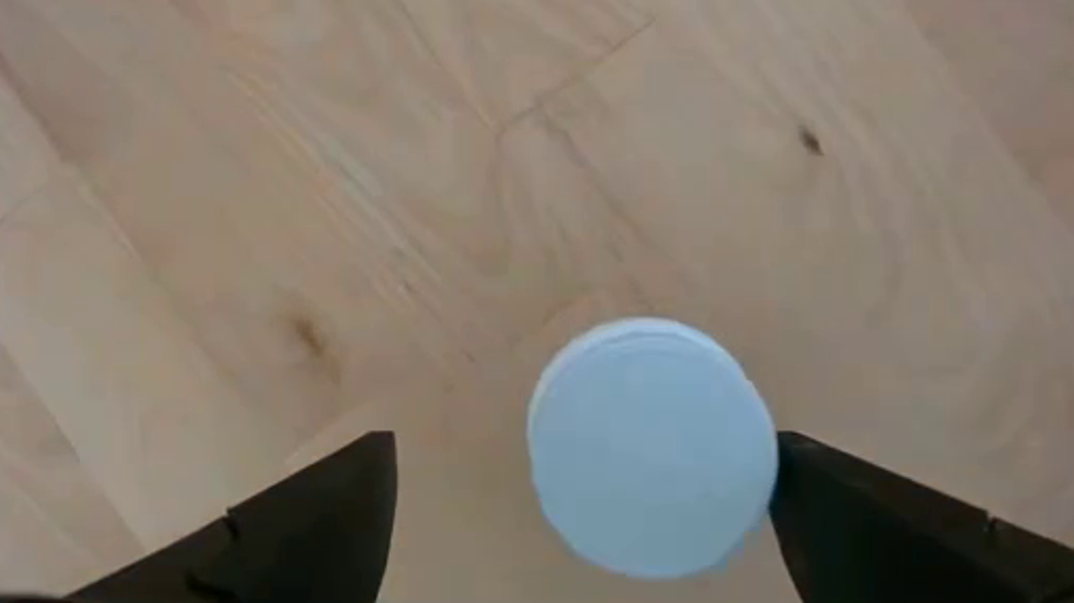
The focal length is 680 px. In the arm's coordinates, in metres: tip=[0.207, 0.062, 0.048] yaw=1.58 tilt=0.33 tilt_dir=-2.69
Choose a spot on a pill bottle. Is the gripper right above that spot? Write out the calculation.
Pill bottle: at (652, 448)
Where the gripper would land: (576, 456)
Gap right in the picture ≈ 0.011 m
Gap up in the picture ≈ 0.004 m
Picture right, in the arm's axes = (cos(yaw), sin(yaw)) = (cos(1.58), sin(1.58)) = (-0.009, 1.000)
Picture up, in the arm's axes = (-sin(yaw), cos(yaw)) = (-1.000, -0.009)
Move = gap right · picture right + gap up · picture up = 0.011 · (-0.009, 1.000) + 0.004 · (-1.000, -0.009) = (-0.004, 0.011) m
New position = tip + move = (0.207, 0.062) + (-0.004, 0.011) = (0.203, 0.073) m
Length of the move = √((-0.004)² + 0.011²) = 0.012 m
Lined up (within 0.02 m)? 0.012 < 0.02, so yes
